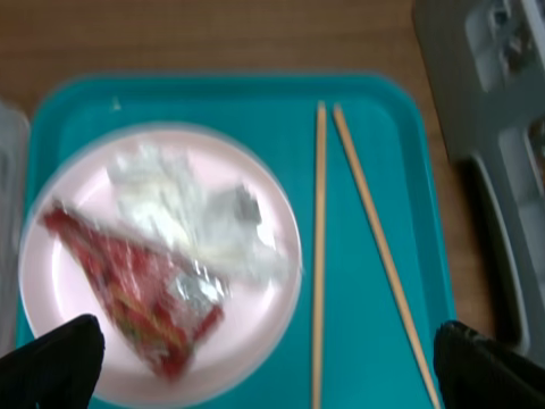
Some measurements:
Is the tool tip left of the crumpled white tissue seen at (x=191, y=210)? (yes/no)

no

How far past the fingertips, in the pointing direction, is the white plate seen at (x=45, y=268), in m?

~0.134m

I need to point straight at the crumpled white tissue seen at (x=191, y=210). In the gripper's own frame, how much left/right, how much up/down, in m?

left 0.060m and down 0.053m

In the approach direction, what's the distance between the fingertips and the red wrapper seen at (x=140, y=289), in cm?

~12.7cm

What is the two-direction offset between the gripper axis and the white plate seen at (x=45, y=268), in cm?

left 15.3cm and down 7.7cm

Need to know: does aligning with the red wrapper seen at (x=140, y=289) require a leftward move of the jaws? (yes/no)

yes

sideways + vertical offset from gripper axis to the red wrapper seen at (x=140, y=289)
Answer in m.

left 0.088m and down 0.088m

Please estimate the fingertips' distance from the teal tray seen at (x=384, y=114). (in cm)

~26.6cm

